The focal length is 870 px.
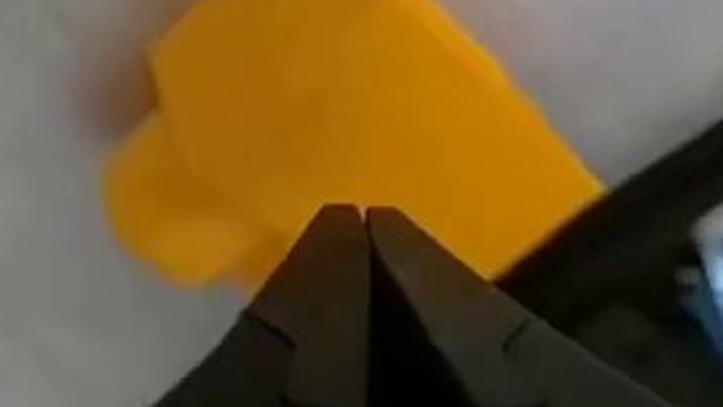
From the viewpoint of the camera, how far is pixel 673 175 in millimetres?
202

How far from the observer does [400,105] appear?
0.123m

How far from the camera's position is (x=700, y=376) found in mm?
184

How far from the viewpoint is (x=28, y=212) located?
0.149m

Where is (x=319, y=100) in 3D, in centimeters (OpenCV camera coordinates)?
(-0.6, -1.5, 12.0)

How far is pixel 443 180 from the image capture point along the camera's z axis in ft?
0.430

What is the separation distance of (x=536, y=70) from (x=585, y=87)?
0.046 ft

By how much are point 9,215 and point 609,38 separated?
11.7 cm

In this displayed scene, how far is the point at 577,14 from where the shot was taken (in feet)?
0.538

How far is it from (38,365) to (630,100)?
5.30 inches

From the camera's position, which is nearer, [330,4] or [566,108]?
[330,4]

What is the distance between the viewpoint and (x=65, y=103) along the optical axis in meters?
0.136

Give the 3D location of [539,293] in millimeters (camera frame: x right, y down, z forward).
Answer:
(39, 19, 203)

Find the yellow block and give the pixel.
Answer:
[314, 196]

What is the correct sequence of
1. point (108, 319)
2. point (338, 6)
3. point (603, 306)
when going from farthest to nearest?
point (603, 306)
point (108, 319)
point (338, 6)

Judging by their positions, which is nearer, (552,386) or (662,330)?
(552,386)

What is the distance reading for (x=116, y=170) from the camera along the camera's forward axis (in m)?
0.144
